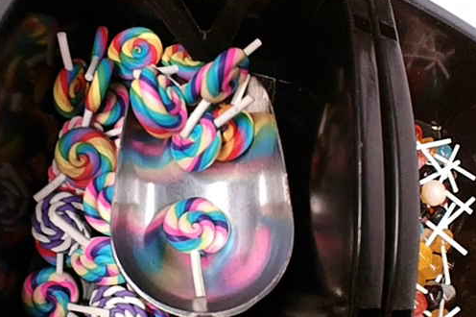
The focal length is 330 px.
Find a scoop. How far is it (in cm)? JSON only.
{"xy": [248, 187], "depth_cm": 11.0}
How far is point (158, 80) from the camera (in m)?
0.117
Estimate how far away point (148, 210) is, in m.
0.103
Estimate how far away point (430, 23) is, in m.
0.120
